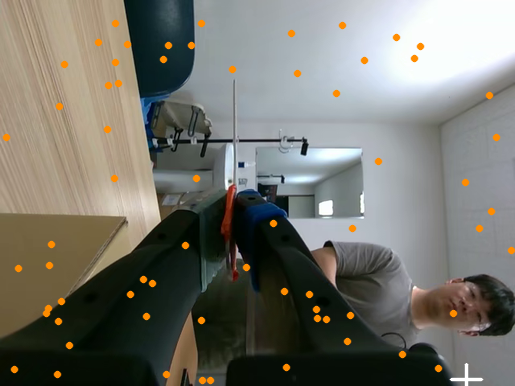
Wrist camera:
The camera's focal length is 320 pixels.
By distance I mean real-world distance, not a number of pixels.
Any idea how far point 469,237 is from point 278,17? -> 189 centimetres
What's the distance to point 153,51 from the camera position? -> 50 centimetres
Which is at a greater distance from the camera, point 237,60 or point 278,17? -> point 237,60
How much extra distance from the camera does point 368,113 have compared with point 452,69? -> 61 centimetres
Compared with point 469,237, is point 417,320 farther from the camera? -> no
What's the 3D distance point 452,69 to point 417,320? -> 135 centimetres
